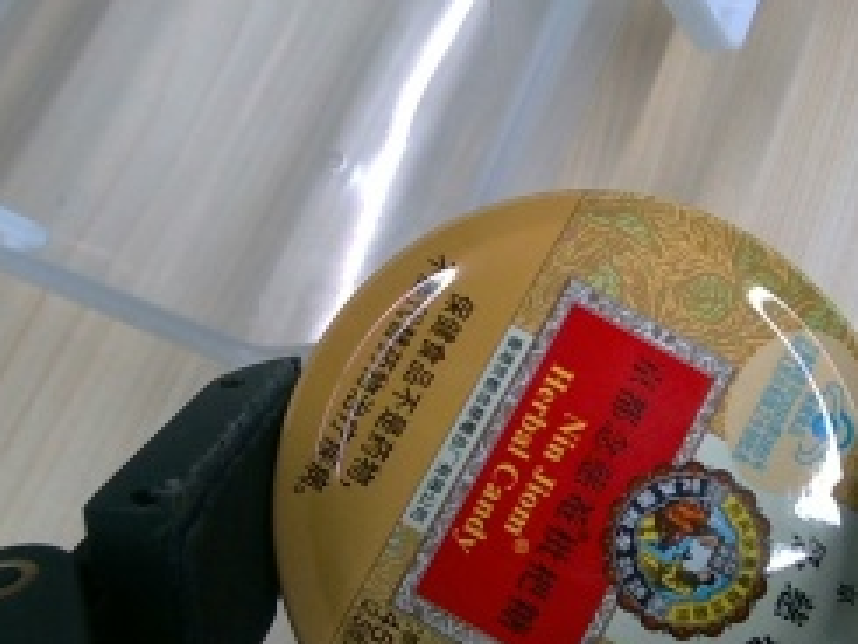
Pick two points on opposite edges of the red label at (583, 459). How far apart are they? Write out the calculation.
Physical size: about 3.4 cm
Edges: (486, 636), (647, 345)
Apparent size = sqrt((647 - 486)^2 + (636 - 345)^2) = 333 px
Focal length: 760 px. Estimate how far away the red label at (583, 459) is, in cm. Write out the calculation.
Distance = focal length * physical size / apparent size = 760 * 3.4 / 333 = 7.8 cm
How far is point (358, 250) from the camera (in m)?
0.249
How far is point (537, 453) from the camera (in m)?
0.079
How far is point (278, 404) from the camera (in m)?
0.087
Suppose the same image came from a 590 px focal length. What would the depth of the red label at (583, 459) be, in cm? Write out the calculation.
Distance = focal length * physical size / apparent size = 590 * 3.4 / 333 = 6.0 cm
